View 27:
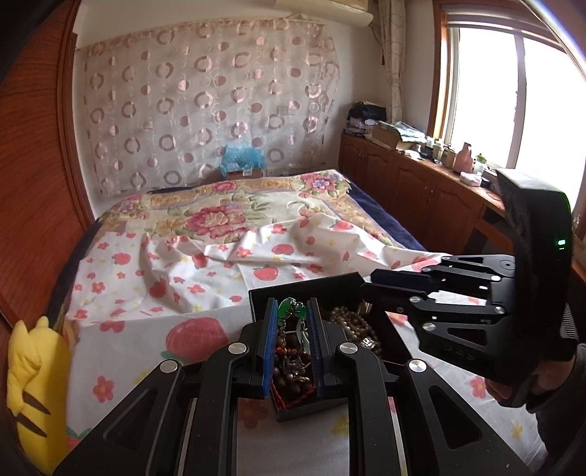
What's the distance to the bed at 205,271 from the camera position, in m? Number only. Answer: 0.693
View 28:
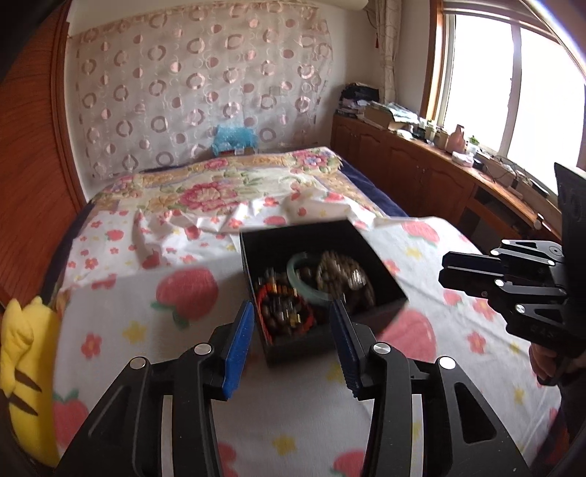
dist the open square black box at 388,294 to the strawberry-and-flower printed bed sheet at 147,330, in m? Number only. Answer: 0.248
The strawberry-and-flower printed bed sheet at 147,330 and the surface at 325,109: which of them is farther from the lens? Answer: surface at 325,109
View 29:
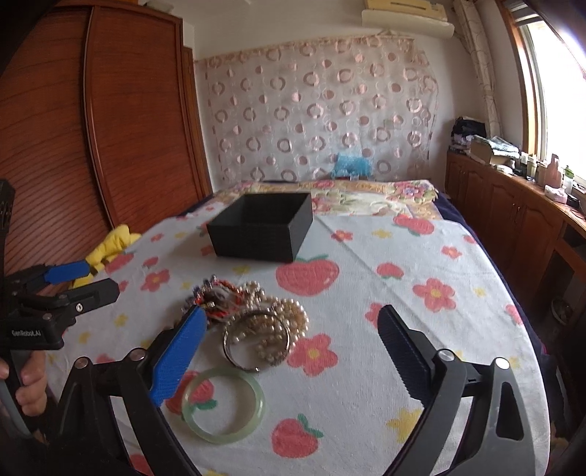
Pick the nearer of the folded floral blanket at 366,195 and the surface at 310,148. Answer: folded floral blanket at 366,195
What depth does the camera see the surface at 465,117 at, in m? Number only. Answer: 1.346
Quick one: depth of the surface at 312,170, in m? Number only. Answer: 2.128
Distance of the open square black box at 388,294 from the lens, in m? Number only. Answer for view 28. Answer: 0.198
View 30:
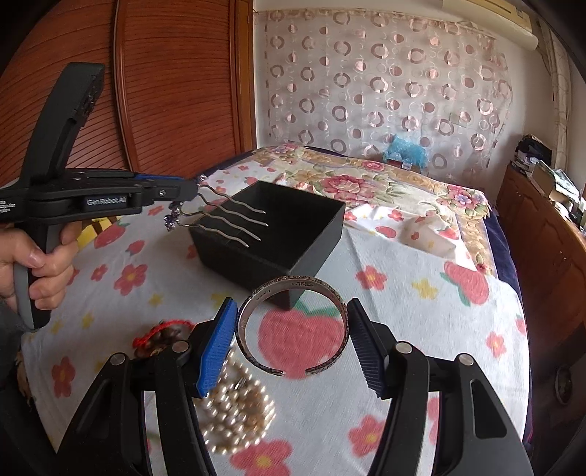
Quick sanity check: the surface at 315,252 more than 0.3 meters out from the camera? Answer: No
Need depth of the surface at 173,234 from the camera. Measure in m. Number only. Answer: 0.309
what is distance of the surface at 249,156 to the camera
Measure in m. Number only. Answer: 1.209
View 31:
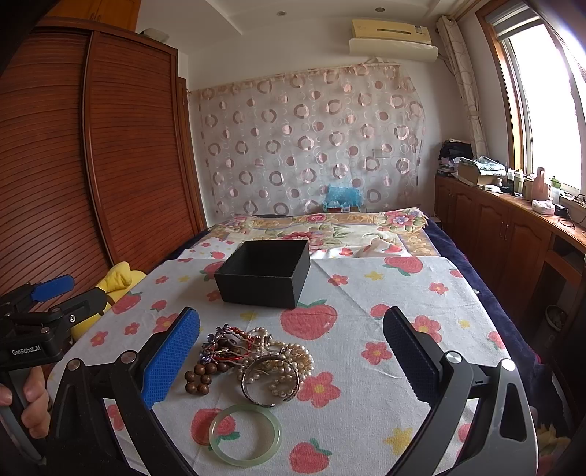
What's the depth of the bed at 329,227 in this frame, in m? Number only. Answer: 1.385
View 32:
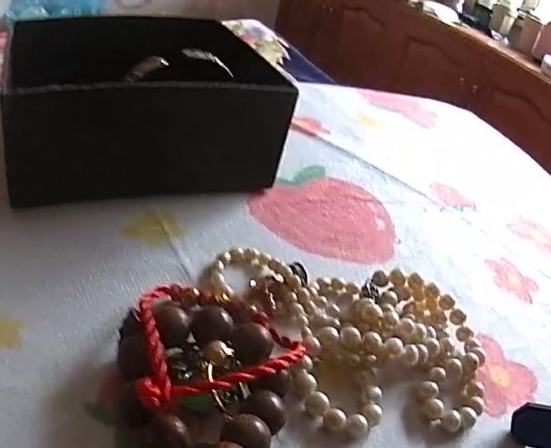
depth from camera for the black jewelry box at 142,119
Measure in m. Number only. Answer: 0.209
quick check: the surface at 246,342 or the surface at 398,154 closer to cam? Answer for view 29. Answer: surface at 246,342
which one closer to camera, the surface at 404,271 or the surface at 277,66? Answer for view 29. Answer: surface at 404,271
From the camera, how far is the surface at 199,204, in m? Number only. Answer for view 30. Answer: 0.374
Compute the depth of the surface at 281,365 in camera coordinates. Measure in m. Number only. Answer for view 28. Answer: 0.181
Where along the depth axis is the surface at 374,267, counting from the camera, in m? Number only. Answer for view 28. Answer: 0.217
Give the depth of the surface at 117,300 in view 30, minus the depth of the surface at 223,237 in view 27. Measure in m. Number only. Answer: -0.654
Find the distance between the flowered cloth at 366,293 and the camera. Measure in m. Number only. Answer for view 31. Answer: 0.337
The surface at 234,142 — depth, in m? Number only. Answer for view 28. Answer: 1.720
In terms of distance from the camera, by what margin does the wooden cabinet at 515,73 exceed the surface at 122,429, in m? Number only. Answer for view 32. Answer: 1.197
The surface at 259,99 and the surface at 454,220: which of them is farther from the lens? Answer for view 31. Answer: surface at 259,99
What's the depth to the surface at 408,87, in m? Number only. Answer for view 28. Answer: 1.427
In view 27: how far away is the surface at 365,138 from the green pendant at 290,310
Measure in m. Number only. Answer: 2.058
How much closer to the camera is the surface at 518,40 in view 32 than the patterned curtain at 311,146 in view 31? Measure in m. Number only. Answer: 0.390
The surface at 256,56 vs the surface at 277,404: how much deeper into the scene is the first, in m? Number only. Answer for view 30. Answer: 1.486
